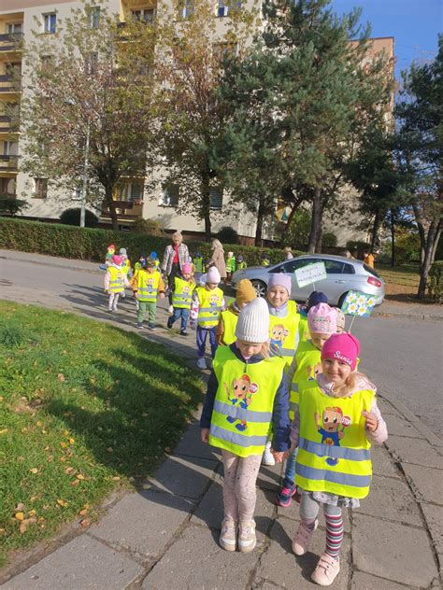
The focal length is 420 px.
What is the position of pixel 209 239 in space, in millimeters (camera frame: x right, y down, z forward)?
(-613, -2917, 22062)

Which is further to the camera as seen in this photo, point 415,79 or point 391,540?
point 415,79

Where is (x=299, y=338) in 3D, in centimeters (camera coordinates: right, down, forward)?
(74, 41, 400)

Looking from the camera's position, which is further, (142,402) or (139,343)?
(139,343)

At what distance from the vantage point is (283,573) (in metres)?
2.48

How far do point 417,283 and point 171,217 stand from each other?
1697cm

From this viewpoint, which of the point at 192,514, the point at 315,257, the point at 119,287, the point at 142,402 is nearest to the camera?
the point at 192,514

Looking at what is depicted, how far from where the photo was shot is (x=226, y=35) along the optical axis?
62.6ft

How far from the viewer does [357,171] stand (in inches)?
708

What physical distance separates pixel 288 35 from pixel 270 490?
61.9 ft

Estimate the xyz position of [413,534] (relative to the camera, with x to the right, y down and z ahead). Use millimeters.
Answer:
(1343, 1676, 2941)

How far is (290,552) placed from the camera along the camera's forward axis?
2.67 m

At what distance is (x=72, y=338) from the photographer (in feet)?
20.3

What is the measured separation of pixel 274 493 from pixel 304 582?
2.90ft

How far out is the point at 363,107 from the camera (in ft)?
61.4

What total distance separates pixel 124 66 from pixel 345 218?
17248 mm

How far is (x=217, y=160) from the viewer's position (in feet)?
54.7

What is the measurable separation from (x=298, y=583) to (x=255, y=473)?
2.06 feet

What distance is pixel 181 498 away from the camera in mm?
3105

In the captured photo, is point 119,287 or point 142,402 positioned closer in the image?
point 142,402

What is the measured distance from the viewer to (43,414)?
12.5ft

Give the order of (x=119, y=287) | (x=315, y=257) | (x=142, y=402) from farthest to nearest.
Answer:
(x=315, y=257), (x=119, y=287), (x=142, y=402)

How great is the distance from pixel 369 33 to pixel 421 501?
1933 centimetres
